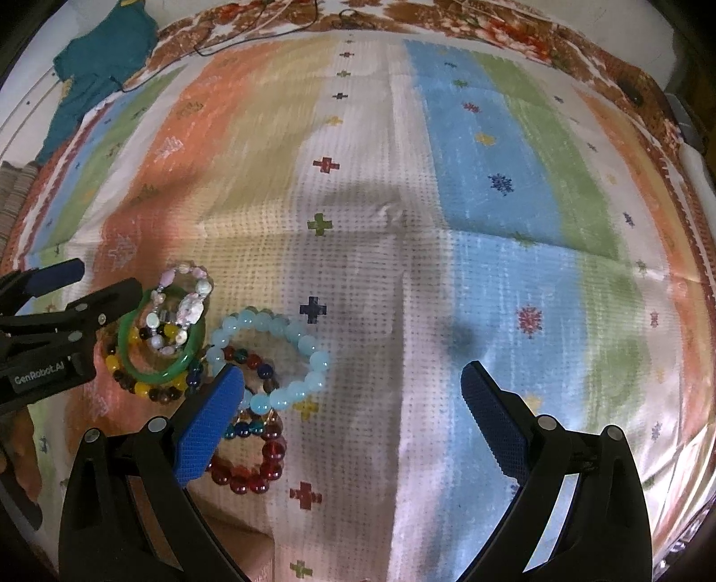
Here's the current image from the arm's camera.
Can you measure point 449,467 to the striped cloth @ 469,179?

approximately 8.0 inches

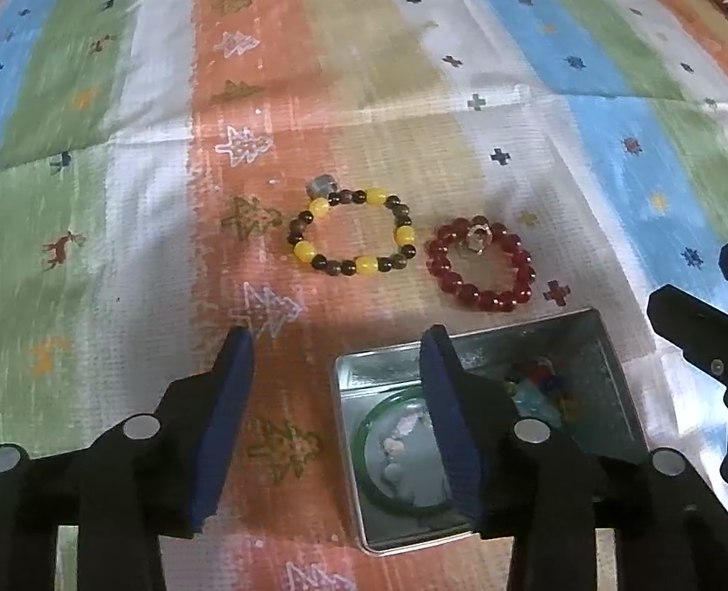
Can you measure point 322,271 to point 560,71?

approximately 12.4 inches

